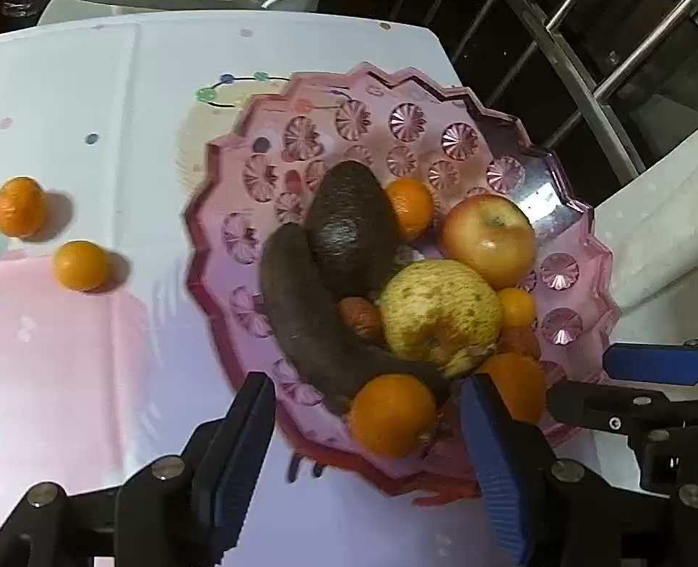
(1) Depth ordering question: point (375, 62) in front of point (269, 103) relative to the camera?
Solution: no
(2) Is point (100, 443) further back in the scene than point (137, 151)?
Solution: no
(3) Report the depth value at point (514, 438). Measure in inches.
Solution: 3.5
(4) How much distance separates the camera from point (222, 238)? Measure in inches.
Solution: 8.7
